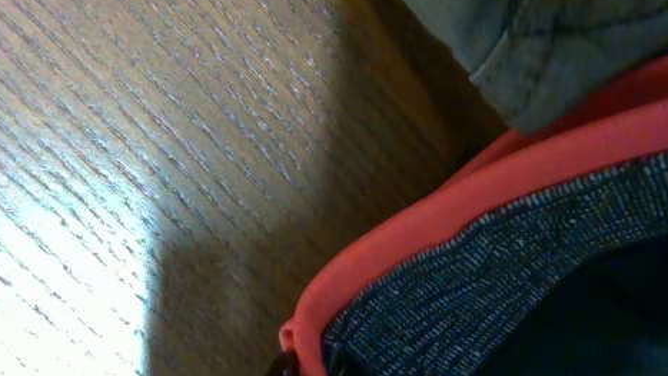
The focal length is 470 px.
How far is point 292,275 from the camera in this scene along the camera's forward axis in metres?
0.10

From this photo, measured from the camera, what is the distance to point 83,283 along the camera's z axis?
0.288ft

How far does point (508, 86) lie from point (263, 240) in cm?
5.3

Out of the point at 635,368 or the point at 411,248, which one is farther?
the point at 635,368

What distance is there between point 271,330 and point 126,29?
66 millimetres

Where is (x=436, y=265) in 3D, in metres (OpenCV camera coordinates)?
(0.018, 0.014, 0.084)

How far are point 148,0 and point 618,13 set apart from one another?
0.262 feet

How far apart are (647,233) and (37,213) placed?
120 millimetres

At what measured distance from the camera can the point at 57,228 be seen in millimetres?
86

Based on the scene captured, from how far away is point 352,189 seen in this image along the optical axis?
0.320 feet

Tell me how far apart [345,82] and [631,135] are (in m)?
0.05

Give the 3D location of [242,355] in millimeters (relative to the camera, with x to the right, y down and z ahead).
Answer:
(-19, 35, 95)

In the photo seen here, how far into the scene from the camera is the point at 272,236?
0.311 ft

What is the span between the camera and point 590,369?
0.10 m

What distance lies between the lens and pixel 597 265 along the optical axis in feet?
0.33

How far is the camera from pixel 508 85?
7.2 cm

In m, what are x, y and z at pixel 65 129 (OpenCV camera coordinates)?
(-0.050, -0.011, 0.085)

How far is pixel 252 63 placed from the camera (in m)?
0.09
